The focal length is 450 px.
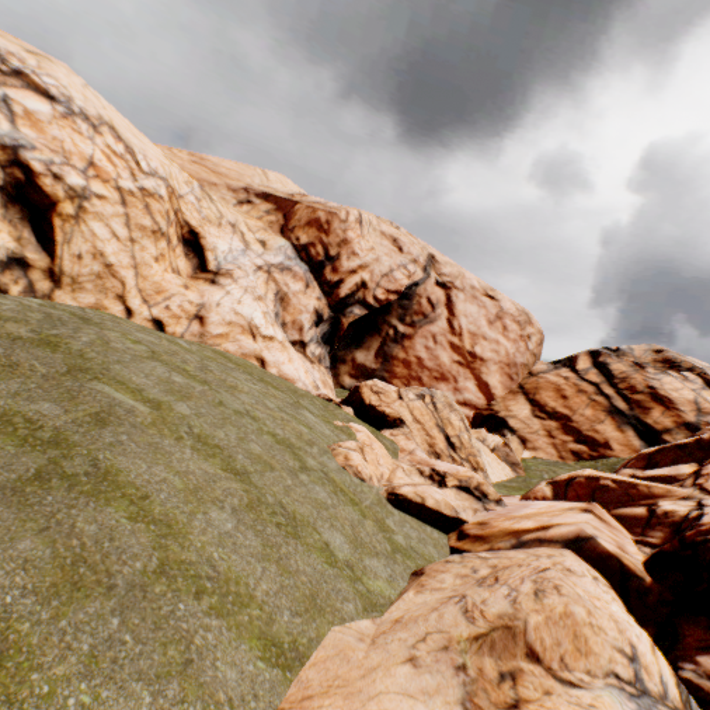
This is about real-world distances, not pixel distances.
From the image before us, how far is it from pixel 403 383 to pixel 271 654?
101 ft

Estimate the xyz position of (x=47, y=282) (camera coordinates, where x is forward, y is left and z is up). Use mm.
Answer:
(18931, 12701, 2939)

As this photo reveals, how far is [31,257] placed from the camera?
60.7 feet

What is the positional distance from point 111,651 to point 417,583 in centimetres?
679

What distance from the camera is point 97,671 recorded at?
5956 mm

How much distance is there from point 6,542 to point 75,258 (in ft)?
52.2

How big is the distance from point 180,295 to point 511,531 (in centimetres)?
2002

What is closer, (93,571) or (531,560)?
(93,571)

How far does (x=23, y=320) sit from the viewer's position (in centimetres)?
1507

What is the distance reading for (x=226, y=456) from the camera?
11.9 metres

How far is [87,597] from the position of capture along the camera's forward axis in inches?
266

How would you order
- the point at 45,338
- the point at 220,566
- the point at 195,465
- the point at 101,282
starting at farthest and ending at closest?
1. the point at 101,282
2. the point at 45,338
3. the point at 195,465
4. the point at 220,566

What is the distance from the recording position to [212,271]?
28.4 m

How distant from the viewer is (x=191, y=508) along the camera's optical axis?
30.9ft

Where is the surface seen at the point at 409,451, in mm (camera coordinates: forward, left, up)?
(21255, -2600, -4636)

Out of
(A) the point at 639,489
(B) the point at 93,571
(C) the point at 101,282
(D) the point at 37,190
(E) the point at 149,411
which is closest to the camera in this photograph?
(B) the point at 93,571

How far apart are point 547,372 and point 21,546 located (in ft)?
136

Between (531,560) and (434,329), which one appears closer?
(531,560)

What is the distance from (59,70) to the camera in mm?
21085

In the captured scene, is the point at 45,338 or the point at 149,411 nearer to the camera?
the point at 149,411

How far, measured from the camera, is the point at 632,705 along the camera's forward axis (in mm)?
6653

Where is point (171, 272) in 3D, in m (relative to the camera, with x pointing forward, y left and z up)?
(25.07, 10.04, 4.45)

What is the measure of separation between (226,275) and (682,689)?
1065 inches
